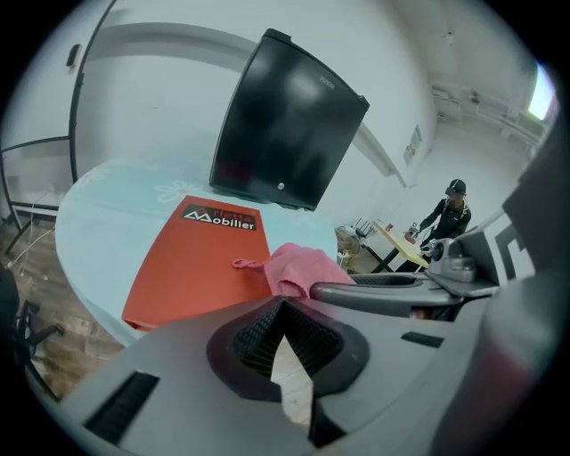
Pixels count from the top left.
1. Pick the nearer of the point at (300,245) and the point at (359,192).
Going with the point at (300,245).
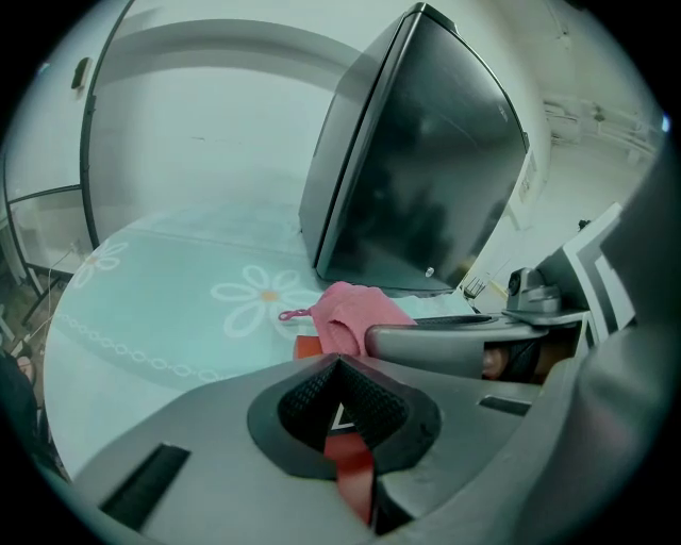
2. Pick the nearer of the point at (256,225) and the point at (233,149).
Going with the point at (256,225).
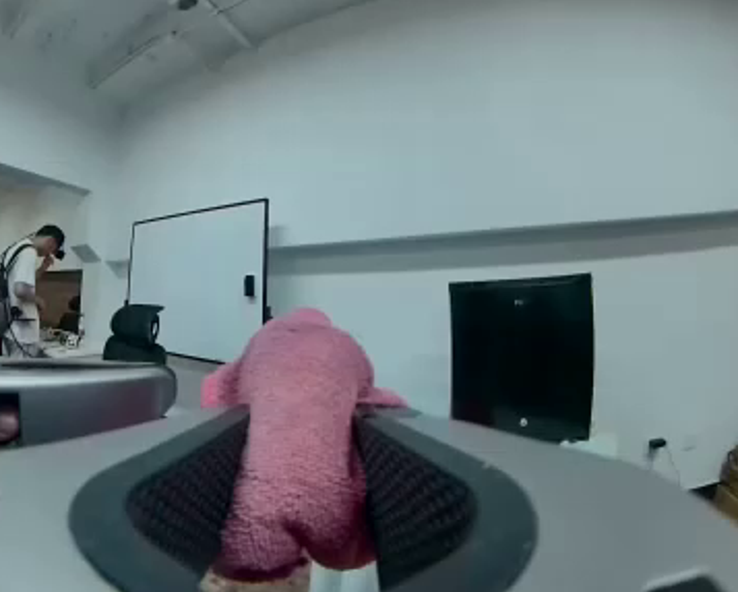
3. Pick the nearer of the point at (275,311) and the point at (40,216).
Going with the point at (275,311).
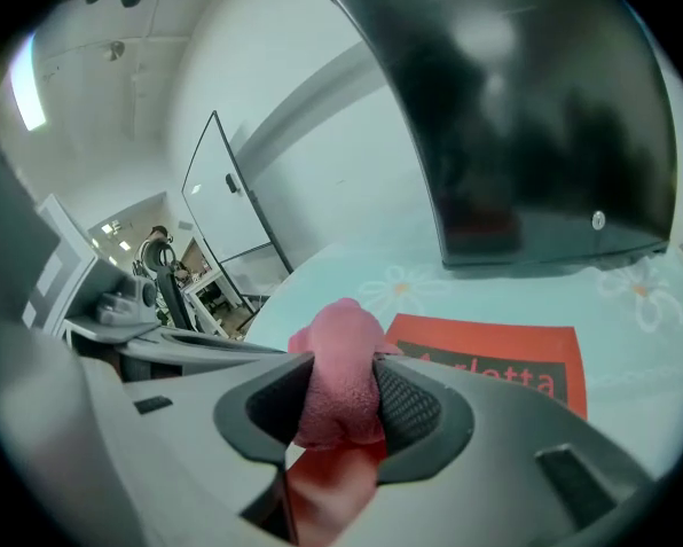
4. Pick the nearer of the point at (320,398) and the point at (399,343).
Going with the point at (320,398).
